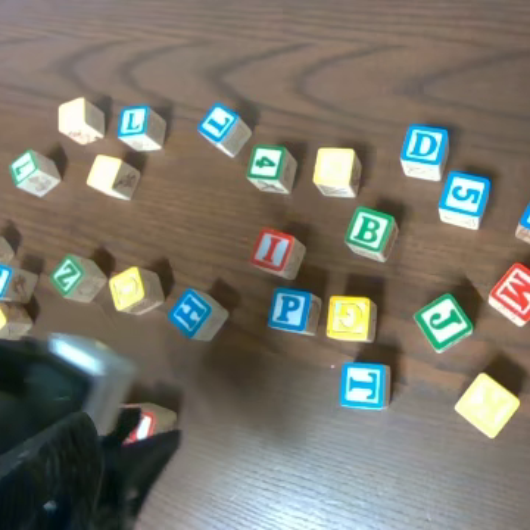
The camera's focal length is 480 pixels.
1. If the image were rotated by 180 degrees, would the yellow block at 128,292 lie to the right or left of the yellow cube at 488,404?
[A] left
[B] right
B
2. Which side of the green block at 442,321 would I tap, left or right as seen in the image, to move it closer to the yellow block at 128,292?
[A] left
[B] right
B
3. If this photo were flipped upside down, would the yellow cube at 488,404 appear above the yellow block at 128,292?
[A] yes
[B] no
A
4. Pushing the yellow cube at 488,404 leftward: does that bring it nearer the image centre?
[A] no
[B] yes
B
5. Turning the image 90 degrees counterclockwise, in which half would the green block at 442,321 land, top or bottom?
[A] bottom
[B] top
B
